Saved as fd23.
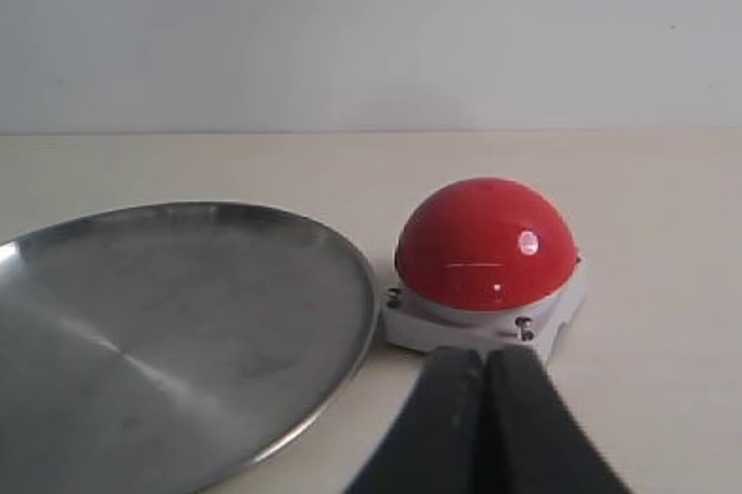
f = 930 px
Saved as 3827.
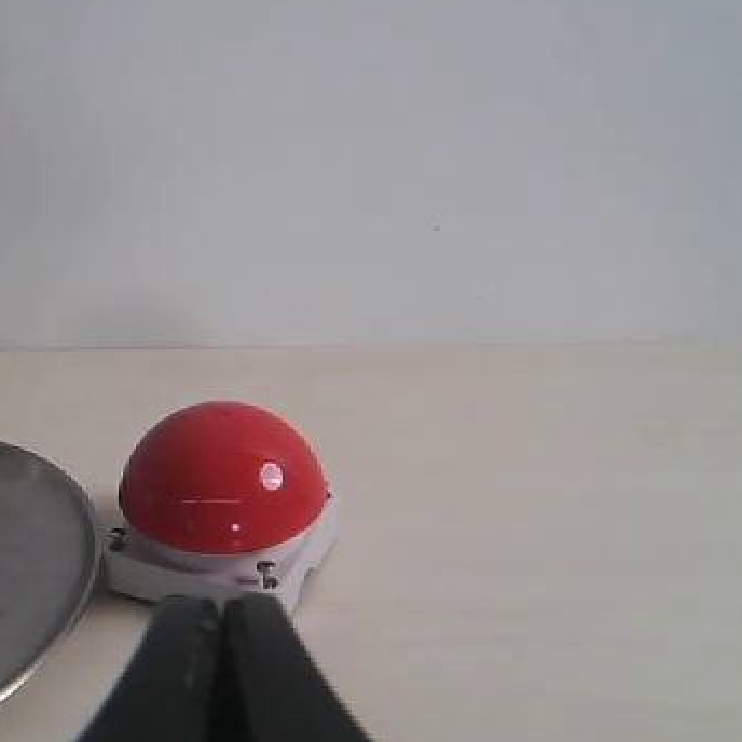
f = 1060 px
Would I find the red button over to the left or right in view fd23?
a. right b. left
a
